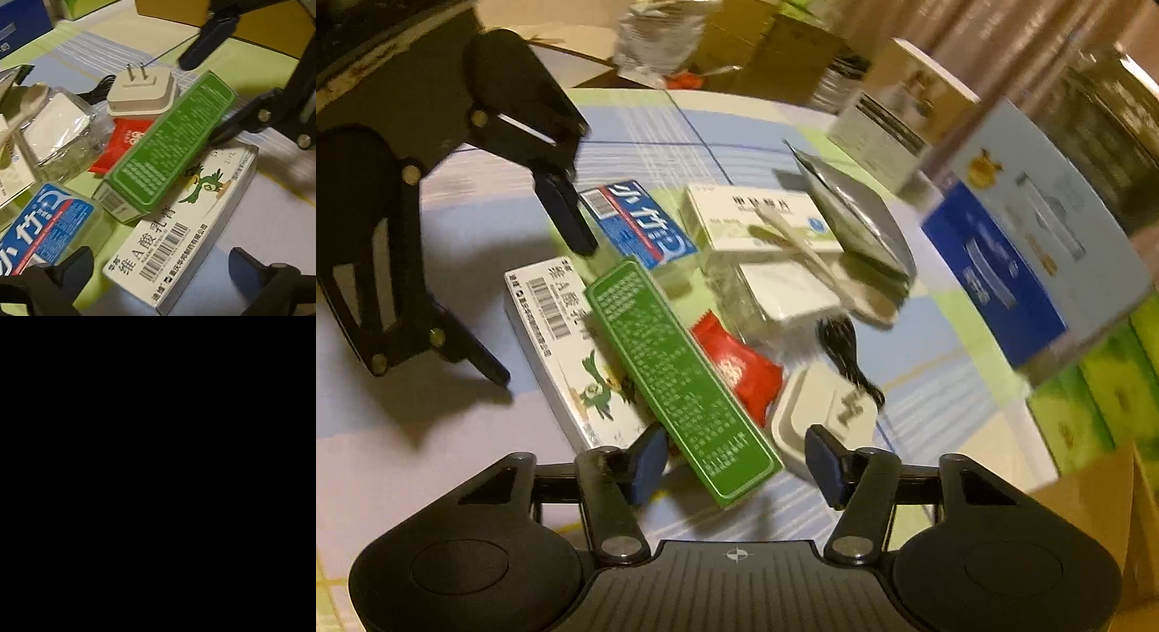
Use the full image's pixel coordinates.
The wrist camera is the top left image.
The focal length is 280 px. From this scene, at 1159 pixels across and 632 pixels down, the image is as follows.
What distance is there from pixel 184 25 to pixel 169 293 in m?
0.378

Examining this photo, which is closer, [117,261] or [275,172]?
[117,261]

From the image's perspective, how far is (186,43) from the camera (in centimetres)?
35.5

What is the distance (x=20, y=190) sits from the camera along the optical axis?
0.199 metres

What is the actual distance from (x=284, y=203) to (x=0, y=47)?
1.602 feet

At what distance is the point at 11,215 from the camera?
203 mm

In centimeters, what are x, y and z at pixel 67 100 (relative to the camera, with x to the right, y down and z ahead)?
(-8.0, -5.3, 24.0)

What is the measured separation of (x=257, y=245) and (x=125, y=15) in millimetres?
435

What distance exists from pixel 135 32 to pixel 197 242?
345mm

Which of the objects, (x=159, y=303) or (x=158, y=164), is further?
(x=158, y=164)

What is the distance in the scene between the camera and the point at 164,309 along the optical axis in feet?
0.452

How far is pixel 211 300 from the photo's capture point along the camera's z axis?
15.0cm

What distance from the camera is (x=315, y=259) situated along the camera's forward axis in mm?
154

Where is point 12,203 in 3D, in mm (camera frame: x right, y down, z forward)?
(-114, 34, 198)

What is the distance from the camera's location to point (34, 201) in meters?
0.180

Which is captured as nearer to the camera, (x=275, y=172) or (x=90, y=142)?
(x=275, y=172)

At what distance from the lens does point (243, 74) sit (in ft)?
0.965
